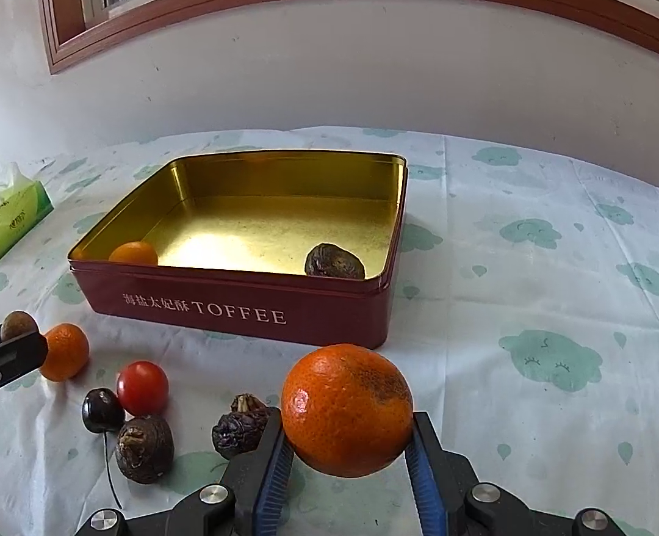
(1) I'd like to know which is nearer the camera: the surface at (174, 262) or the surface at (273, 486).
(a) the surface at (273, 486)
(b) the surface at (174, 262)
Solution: (a)
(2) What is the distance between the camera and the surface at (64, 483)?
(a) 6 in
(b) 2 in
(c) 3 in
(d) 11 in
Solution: (a)
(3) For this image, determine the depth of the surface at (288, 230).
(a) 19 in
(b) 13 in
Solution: (b)
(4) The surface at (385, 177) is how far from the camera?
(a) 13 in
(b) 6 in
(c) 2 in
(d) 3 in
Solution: (a)
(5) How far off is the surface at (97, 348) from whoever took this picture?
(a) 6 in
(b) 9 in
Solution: (b)
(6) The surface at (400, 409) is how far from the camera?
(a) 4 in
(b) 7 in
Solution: (a)
